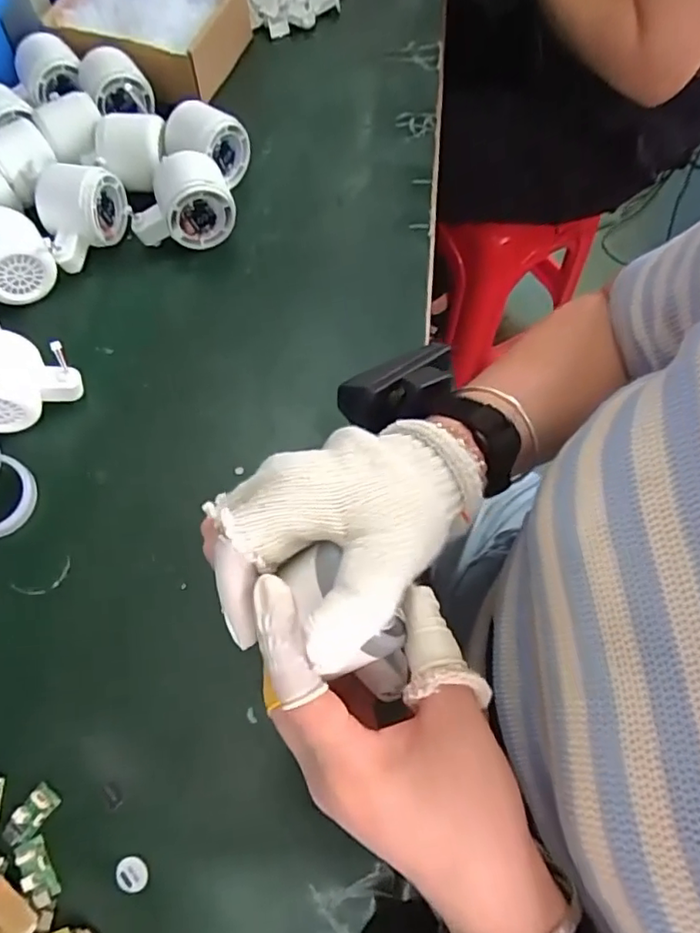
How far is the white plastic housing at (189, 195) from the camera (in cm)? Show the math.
Edges: (132, 217), (236, 217)
Physical size ≈ 8.4 cm
Apparent size = 236 − 132 = 104 px
Focal length ≈ 580 px
Depth = focal length × physical size ÷ apparent size = 580 × 8.4 ÷ 104 = 46.8 cm
